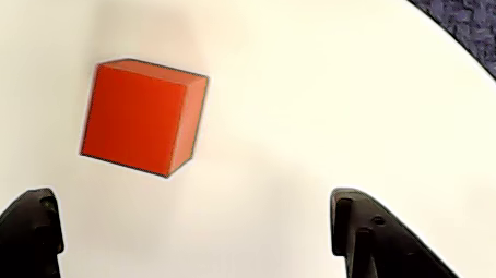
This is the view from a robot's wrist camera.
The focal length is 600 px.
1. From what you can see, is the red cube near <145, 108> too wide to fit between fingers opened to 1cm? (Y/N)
Y.
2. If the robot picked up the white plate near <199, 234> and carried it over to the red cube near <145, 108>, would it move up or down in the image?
Up.
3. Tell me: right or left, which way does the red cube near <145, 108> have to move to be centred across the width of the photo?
Right.
